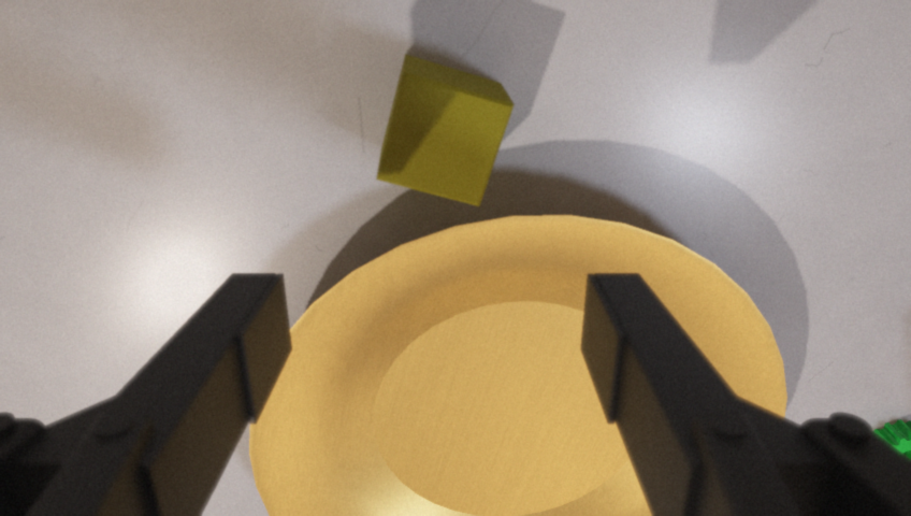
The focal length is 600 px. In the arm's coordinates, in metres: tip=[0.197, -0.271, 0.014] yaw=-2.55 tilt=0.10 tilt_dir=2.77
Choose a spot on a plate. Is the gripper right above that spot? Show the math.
Plate: at (483, 375)
Where the gripper would land: (429, 193)
Gap right in the picture ~ 0.018 m
Gap up in the picture ~ -0.070 m
Picture right, in the arm's axes = (cos(yaw), sin(yaw)) = (cos(-2.55), sin(-2.55)) = (-0.830, -0.558)
Picture up, in the arm's axes = (-sin(yaw), cos(yaw)) = (0.558, -0.830)
Move = gap right * picture right + gap up * picture up = 0.018 * (-0.830, -0.558) + (-0.070) * (0.558, -0.830) = (-0.054, 0.048) m
New position = tip + move = (0.197, -0.271) + (-0.054, 0.048) = (0.143, -0.223) m
Length of the move = sqrt((-0.054)**2 + 0.048**2) = 0.072 m
Lined up (within 0.02 m)? 0.072 >= 0.02, so no
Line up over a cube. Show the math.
Cube: at (444, 131)
Where the gripper would land: (429, 193)
Gap right in the picture ~ 0.004 m
Gap up in the picture ~ 0.027 m
Picture right, in the arm's axes = (cos(yaw), sin(yaw)) = (cos(-2.55), sin(-2.55)) = (-0.830, -0.558)
Picture up, in the arm's axes = (-sin(yaw), cos(yaw)) = (0.558, -0.830)
Move = gap right * picture right + gap up * picture up = 0.004 * (-0.830, -0.558) + 0.027 * (0.558, -0.830) = (0.012, -0.025) m
New position = tip + move = (0.197, -0.271) + (0.012, -0.025) = (0.209, -0.296) m
Length of the move = sqrt(0.012**2 + (-0.025)**2) = 0.028 m
Lined up before moving (within 0.02 m)? 0.028 >= 0.02, so no
